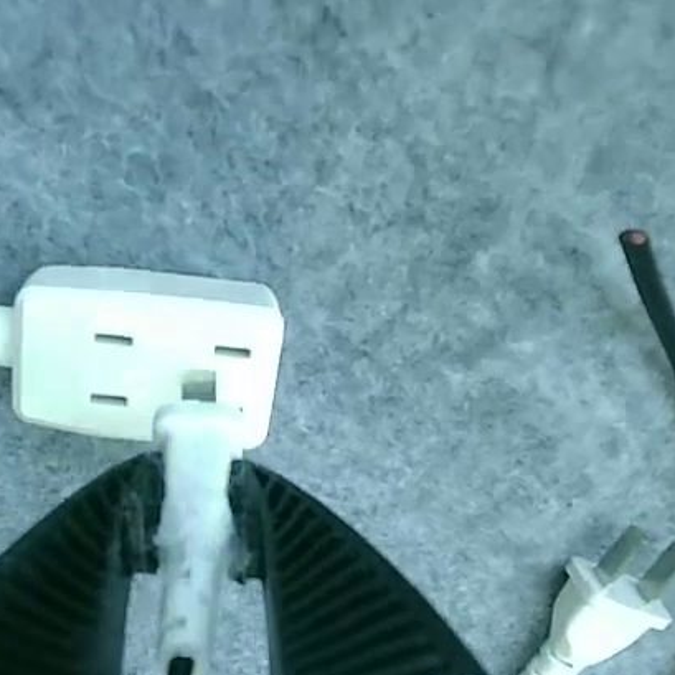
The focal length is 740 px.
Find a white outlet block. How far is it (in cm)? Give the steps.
Position in the image: (103, 344)
Endpoints: (119, 438), (138, 271)
Apparent size = √((138 - 119)² + (438 - 271)²) = 168 px
Actual size ≈ 3.2 cm
Distance from the camera = focal length × actual size / apparent size = 740 × 3.2 / 168 = 14.1 cm
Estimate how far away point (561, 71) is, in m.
0.14
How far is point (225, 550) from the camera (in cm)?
11.8
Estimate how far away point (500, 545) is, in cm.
17.9
